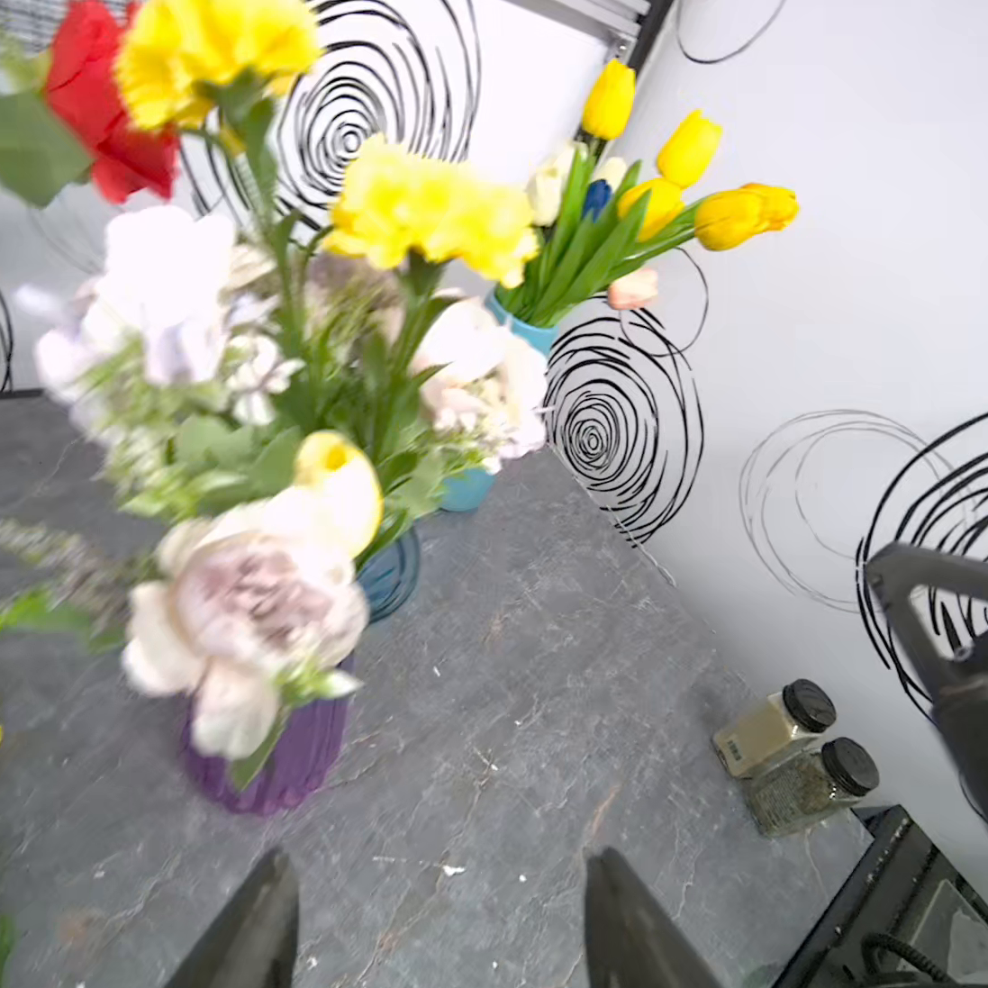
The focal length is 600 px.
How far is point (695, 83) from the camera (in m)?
0.66
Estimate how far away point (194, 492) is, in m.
0.18
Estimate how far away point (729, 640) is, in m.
0.74
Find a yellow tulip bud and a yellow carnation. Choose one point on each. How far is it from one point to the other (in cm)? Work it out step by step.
Yellow tulip bud: at (614, 88), depth ≈ 44.1 cm
Yellow carnation: at (416, 205), depth ≈ 19.3 cm
Gap across the image ≈ 24.3 cm
Depth gap = 44.1 - 19.3 = 24.8 cm
Distance = sqrt(gap across the image^2 + depth gap^2) = sqrt(24.3^2 + 24.8^2) = 34.7 cm
